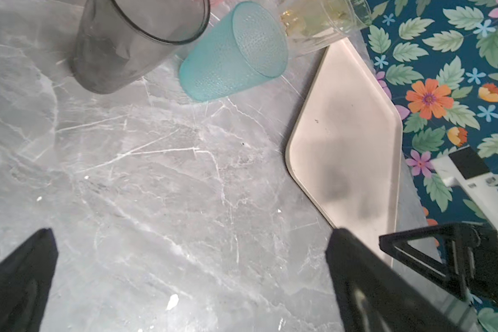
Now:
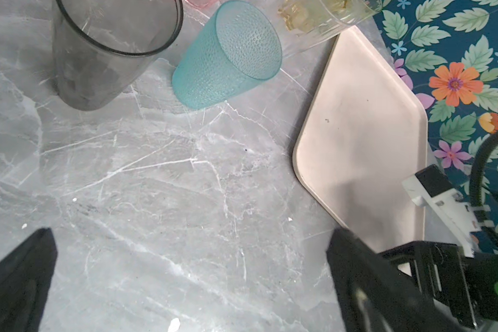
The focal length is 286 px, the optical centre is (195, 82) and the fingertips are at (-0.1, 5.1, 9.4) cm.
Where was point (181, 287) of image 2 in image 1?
[181, 266]
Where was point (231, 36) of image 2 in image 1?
[243, 34]
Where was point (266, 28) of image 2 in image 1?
[274, 30]
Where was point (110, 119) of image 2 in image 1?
[121, 104]
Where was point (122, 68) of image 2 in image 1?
[150, 55]
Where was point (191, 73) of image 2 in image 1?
[201, 67]
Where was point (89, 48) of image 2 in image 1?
[127, 31]
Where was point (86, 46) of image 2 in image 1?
[124, 29]
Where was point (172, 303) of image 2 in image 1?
[172, 280]
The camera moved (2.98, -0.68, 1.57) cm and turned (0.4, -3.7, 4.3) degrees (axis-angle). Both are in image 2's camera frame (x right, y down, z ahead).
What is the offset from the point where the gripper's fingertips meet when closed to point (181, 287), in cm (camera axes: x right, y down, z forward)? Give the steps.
In image 1: (181, 266)
Lens distortion: small
Corrected for the turn = (181, 266) rotated by (-0.4, 3.7, -4.3) degrees = (213, 269)
Parallax in x = 213 - 181 = 32 px
Pixels from centre = 213 - 195 = 18 px
Depth = (focal length * move right - pixels from centre * move ahead) / parallax = (286 * 2.98 - 18 * 1.57) / 32 = (852.28 - 28.26) / 32 = 824.02 / 32 = 25.8 cm
Right of the camera ≈ -1.2 cm
Down from the camera ≈ 17.3 cm
Offset = (right, down, depth) - fingertips = (-1.2, 17.3, 25.8) - (-0.1, 5.1, 9.4) = (-1.1, 12.2, 16.4) cm
Would the fingertips close on that exact spot? no
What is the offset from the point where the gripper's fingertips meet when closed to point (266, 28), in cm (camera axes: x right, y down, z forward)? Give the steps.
In image 1: (274, 30)
Lens distortion: small
Corrected for the turn = (274, 30) rotated by (-0.4, 3.7, -4.3) degrees = (290, 24)
Parallax in x = 290 - 266 = 24 px
Pixels from centre = 290 - 195 = 95 px
Depth = (focal length * move right - pixels from centre * move ahead) / parallax = (286 * 2.98 - 95 * 1.57) / 24 = (852.28 - 149.15) / 24 = 703.13 / 24 = 29.3 cm
Right of the camera ≈ 7.3 cm
Down from the camera ≈ -5.3 cm
Offset = (right, down, depth) - fingertips = (7.3, -5.3, 29.3) - (-0.1, 5.1, 9.4) = (7.4, -10.4, 19.9) cm
Would the fingertips close on that exact spot? no
